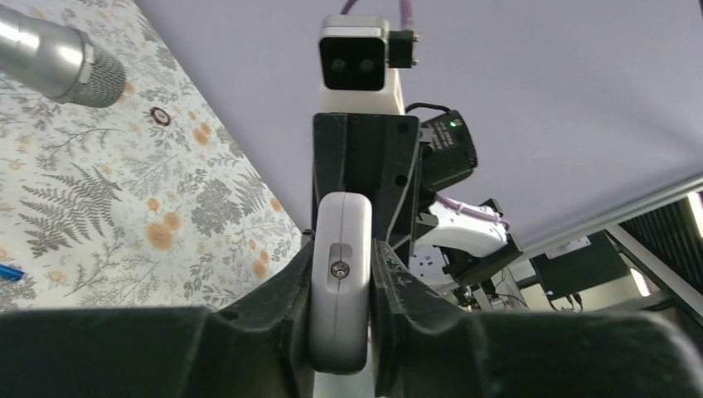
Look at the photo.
how far is the surface at 80,21 from the surface at 414,177 in real life
Approximately 690 millimeters.
how about the surface at 414,177, is it farther than 480 millimeters from the camera
Write 1 for yes and 0 for no.
0
Depth-wise, which is further back, the surface at 248,112 or the surface at 518,26?
the surface at 248,112
How far is the surface at 533,227 from where the picture was taken?
About 879 millimeters.
What distance separates the surface at 464,72 from the camera?
Close to 763 millimeters.
